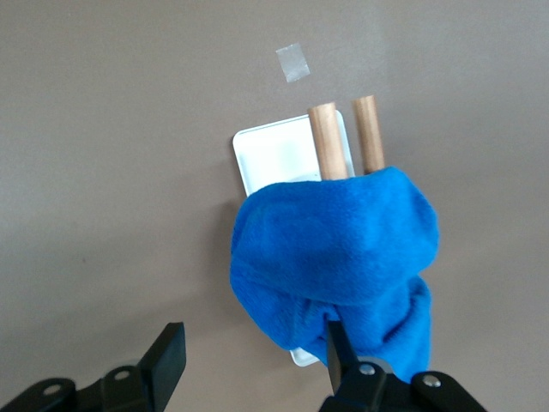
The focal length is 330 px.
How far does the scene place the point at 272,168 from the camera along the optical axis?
11.94 inches

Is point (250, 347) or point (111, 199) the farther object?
point (250, 347)

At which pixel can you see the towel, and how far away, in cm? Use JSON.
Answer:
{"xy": [334, 248], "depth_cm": 18.6}

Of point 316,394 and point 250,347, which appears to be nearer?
point 250,347

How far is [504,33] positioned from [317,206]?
33.5 cm

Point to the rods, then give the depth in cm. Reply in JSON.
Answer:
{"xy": [328, 142], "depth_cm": 17.7}

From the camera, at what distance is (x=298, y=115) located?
1.009 feet

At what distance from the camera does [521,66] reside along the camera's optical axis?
365mm

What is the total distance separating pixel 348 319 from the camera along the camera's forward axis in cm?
20.0

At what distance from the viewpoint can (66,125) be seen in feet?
0.856

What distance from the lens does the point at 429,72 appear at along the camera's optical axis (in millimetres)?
337

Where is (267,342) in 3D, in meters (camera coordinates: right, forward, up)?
(-0.010, 0.329, -0.132)

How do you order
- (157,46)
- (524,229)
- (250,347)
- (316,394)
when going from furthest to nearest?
(524,229)
(316,394)
(250,347)
(157,46)

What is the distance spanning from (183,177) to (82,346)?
170 mm

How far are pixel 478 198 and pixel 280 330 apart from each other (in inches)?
11.18

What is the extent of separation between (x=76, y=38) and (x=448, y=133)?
355 mm

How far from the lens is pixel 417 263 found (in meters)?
0.218

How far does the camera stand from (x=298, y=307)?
0.702 feet

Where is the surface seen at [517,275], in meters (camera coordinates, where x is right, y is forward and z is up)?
(0.294, 0.403, -0.080)
